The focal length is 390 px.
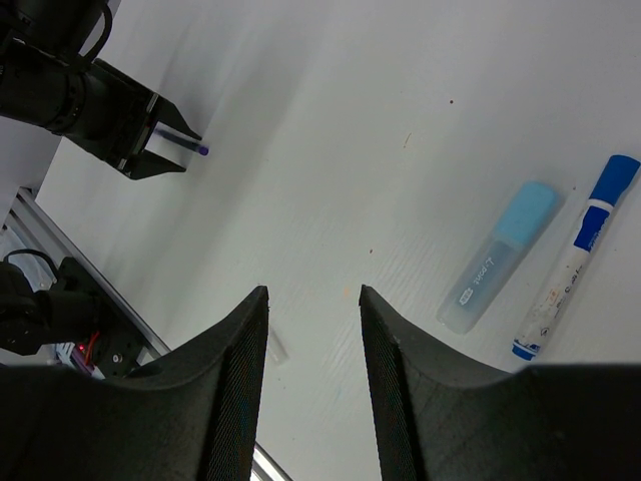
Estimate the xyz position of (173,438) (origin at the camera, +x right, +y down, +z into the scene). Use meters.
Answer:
(-0.021, 0.028, 0.056)

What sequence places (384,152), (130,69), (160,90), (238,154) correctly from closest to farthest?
(384,152), (238,154), (160,90), (130,69)

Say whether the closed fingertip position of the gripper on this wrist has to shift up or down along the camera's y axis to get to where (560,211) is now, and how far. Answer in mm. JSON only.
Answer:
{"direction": "up", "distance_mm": 41}

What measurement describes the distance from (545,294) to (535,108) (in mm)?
135

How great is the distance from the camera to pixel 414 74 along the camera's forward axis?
13.14 inches

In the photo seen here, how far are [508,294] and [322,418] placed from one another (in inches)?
7.17

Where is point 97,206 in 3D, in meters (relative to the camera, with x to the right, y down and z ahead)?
(-0.302, -0.047, 0.532)

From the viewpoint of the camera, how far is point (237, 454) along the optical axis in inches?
3.50

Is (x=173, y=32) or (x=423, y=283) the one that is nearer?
(x=423, y=283)

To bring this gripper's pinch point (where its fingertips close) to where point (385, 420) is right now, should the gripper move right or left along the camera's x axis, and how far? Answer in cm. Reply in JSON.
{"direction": "right", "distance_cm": 1.8}

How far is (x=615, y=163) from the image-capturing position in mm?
247

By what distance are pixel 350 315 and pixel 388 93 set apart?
0.196 metres

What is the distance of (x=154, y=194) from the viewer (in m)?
0.477

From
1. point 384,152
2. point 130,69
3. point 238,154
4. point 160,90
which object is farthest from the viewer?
point 130,69

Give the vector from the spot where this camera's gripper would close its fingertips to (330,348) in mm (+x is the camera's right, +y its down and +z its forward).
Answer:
(12, 71, 188)

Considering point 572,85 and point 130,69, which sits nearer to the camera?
point 572,85

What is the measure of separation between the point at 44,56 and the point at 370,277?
0.299 metres

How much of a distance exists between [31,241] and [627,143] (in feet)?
2.423

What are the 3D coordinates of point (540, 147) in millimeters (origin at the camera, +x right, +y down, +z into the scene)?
(159, -67, 278)

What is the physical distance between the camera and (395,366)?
8.3cm

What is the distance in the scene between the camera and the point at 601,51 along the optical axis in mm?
269

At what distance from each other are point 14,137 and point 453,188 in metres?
0.671

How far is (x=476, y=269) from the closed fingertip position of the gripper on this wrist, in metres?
0.180

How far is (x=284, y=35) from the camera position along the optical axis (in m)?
0.412

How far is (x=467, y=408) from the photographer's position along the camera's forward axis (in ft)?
0.152

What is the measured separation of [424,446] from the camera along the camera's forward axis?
0.062 meters
